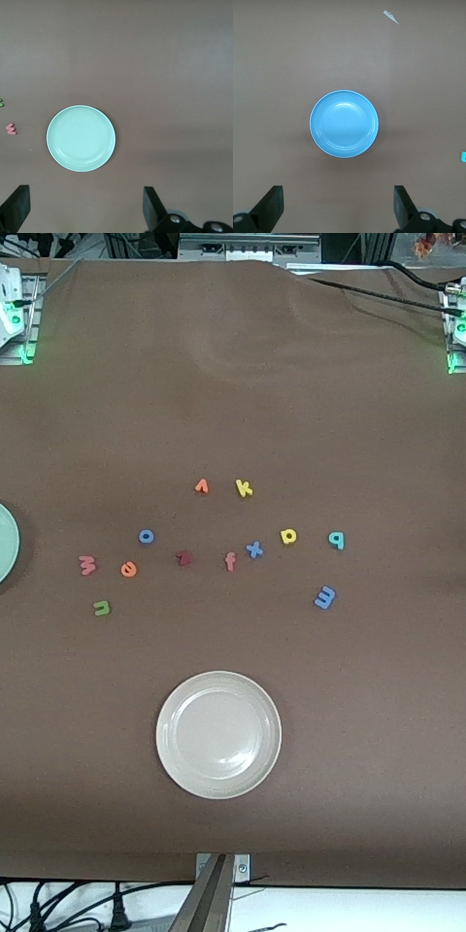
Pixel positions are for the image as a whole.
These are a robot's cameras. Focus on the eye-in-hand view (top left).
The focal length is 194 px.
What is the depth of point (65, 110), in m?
0.546
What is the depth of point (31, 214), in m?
0.637
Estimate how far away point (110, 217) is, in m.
0.628
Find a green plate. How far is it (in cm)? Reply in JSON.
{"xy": [81, 138], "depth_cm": 57.7}
